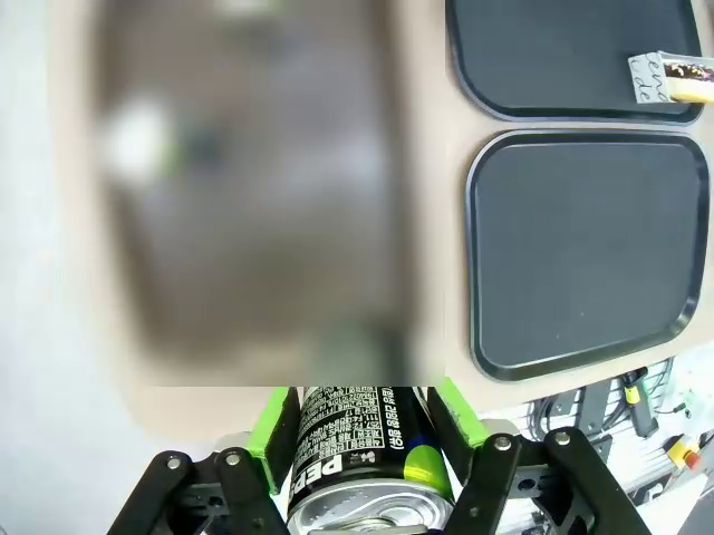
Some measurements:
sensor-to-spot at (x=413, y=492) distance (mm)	98
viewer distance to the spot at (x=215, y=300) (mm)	384
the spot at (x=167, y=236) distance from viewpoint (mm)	362
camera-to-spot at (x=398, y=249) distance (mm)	375
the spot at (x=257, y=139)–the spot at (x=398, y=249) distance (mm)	163
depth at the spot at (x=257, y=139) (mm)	339
